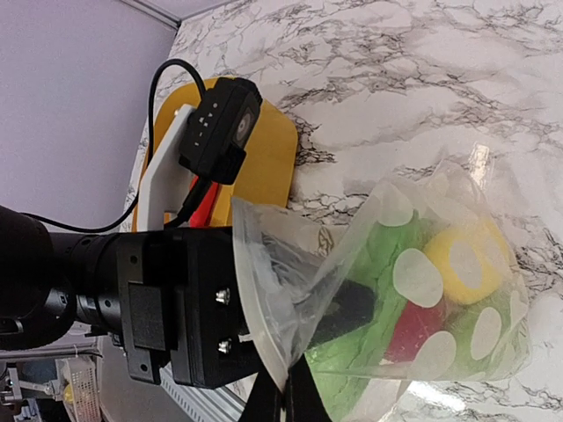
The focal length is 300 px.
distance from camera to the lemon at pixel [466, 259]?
0.235 m
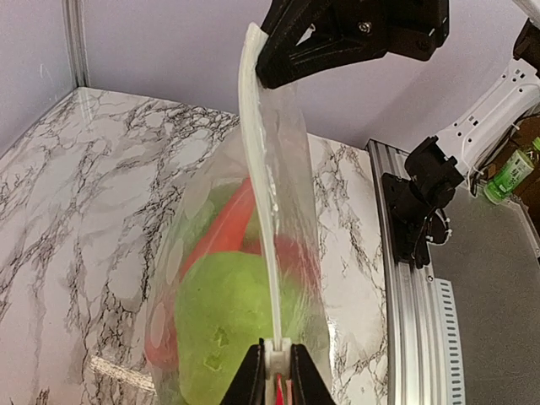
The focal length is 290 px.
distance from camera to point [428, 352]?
0.320 m
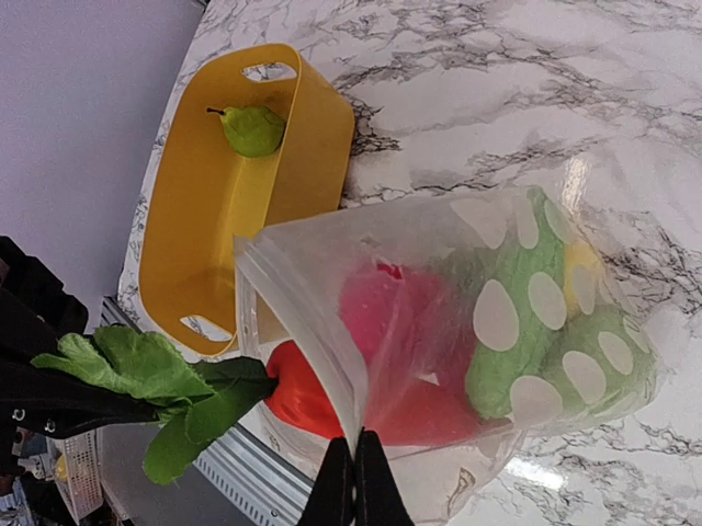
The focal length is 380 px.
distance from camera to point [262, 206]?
0.465 m
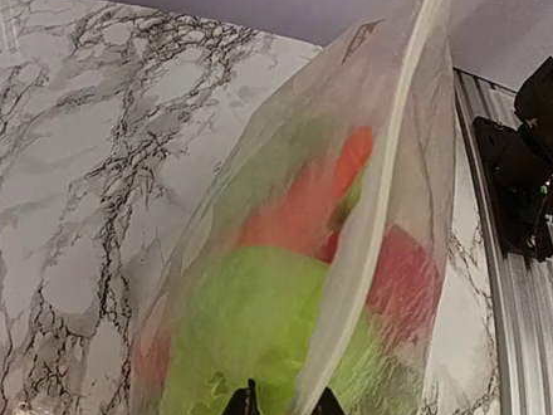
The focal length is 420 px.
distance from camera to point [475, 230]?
0.385 m
